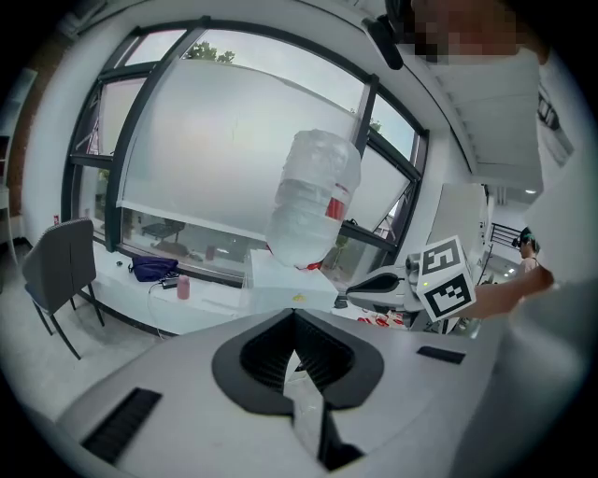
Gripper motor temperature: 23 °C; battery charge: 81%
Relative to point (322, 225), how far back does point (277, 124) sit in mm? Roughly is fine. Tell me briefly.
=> Estimated 412 millimetres.
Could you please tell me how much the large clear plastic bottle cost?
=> Sorry, the photo can't show its price.
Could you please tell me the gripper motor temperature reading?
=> 23 °C.
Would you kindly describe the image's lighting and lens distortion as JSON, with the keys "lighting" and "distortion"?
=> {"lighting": "bright, with daylight from the windows", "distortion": "strong fisheye curvature with dark corners"}
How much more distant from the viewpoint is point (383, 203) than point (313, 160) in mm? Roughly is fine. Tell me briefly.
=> Looks like 951 millimetres.
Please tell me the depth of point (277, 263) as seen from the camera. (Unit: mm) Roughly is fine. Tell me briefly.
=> Roughly 501 millimetres.
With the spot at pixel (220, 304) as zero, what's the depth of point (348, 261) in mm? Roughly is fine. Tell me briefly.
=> Depth difference is 686 millimetres.
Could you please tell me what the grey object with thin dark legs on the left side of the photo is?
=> A chair.
